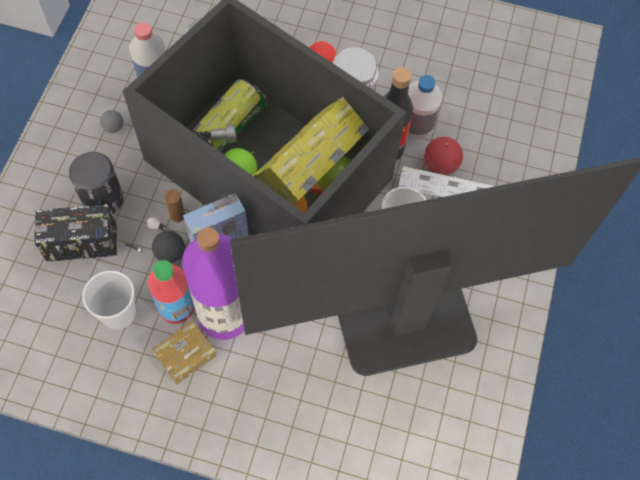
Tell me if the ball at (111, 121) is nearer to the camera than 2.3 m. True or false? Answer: true
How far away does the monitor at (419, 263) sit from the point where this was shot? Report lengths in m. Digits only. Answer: 1.21
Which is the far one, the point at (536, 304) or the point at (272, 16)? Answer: point at (272, 16)
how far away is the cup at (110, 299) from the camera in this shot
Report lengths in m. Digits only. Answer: 1.46
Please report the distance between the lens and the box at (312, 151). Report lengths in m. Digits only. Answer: 1.40
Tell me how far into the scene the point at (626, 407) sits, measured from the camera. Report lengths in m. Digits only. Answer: 2.27
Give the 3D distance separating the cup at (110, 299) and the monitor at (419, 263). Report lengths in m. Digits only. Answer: 0.56
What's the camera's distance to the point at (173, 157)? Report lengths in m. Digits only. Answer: 1.47
